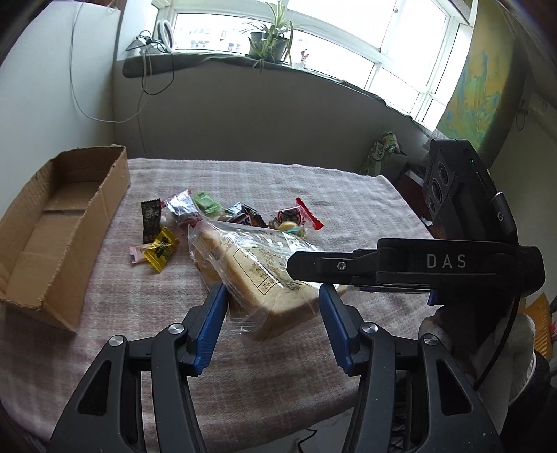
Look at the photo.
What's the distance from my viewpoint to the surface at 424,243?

approx. 7.5 centimetres

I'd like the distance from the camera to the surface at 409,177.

approx. 82.1 centimetres

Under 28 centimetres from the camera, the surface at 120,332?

yes

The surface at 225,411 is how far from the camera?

approx. 12.5 centimetres

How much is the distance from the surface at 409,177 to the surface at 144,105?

approx. 112.1 centimetres

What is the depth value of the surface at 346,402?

approx. 14.6 centimetres

